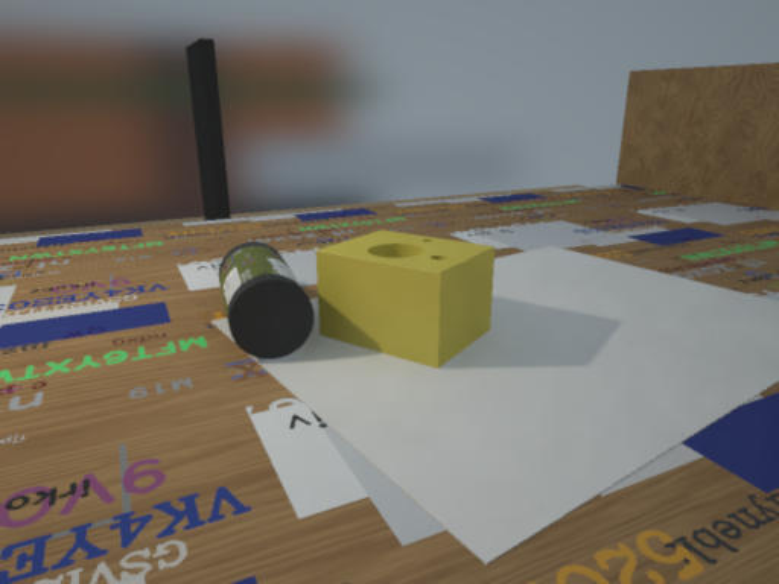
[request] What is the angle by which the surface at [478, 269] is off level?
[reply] roughly 90°
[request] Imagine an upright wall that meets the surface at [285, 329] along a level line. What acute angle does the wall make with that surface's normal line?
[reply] roughly 90°
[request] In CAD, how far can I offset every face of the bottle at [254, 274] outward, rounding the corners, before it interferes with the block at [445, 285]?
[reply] roughly 1.0 cm
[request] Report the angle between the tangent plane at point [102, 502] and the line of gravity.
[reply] roughly 90°
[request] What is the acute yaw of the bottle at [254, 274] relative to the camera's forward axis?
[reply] roughly 19°
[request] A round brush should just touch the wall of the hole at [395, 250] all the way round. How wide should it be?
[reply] roughly 4.3 cm
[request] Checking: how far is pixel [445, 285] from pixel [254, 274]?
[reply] roughly 13.6 cm
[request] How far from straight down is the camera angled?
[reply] roughly 71°
